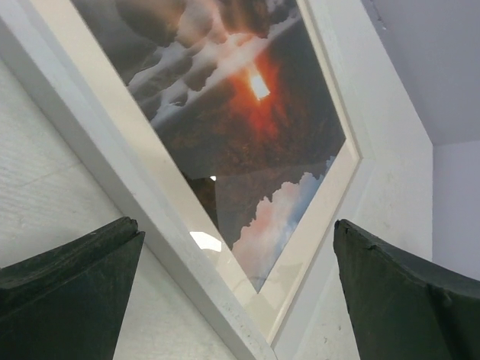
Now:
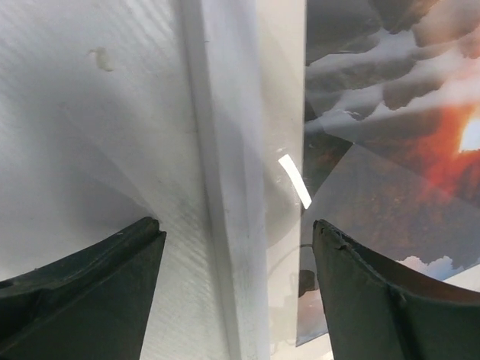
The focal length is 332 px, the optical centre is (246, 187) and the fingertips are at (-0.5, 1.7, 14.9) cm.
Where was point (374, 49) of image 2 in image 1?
[162, 60]
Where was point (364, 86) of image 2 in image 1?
[171, 84]
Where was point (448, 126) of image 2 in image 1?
[240, 87]
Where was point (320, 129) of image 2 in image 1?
[162, 121]
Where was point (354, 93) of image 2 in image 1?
[168, 90]
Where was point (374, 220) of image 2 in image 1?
[241, 168]
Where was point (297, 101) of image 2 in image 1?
[135, 111]
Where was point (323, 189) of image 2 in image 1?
[192, 161]
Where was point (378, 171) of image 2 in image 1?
[218, 133]
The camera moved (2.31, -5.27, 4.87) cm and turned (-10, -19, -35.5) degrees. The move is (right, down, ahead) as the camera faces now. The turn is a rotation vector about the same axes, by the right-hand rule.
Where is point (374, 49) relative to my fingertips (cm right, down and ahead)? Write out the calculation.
Same point in image 1: (162, 60)
Lens distortion: small
Without the rotation = (162, 60) rotated by (10, 19, 35.5) degrees = (382, -5)
Disparity in y = -5 - 49 = -54 px
Pixels from centre = -5 - 187 = -192 px
Depth = (focal length × move down - pixels from centre × move ahead) / disparity = (332 × (-5.27) - (-192) × 4.87) / (-54) = (-1749.64 - (-935.04)) / (-54) = -814.6 / (-54) = 15.1 cm
Right of the camera = (x - centre x) × depth / focal length = (374 - 246) × 15.1 / 332 = 5.8 cm
Down from the camera = (y - centre y) × depth / focal length = (49 - 187) × 15.1 / 332 = -6.3 cm
From the fingertips = (right, down, depth) - fingertips = (5.8, -6.3, 15.1) - (-0.5, 1.7, 14.9) = (6.3, -8.0, 0.2) cm
Between the fingers? no
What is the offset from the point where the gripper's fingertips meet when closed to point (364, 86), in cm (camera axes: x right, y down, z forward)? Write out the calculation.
Same point in image 1: (171, 84)
Lens distortion: small
Without the rotation = (171, 84) rotated by (10, 19, 35.5) degrees = (374, 25)
Disparity in y = 25 - 86 = -61 px
Pixels from centre = 25 - 187 = -162 px
Depth = (focal length × move down - pixels from centre × move ahead) / disparity = (332 × (-5.27) - (-162) × 4.87) / (-61) = (-1749.64 - (-788.94)) / (-61) = -960.7 / (-61) = 15.7 cm
Right of the camera = (x - centre x) × depth / focal length = (364 - 246) × 15.7 / 332 = 5.6 cm
Down from the camera = (y - centre y) × depth / focal length = (86 - 187) × 15.7 / 332 = -4.8 cm
From the fingertips = (right, down, depth) - fingertips = (5.6, -4.8, 15.7) - (-0.5, 1.7, 14.9) = (6.1, -6.5, 0.8) cm
Between the fingers? no
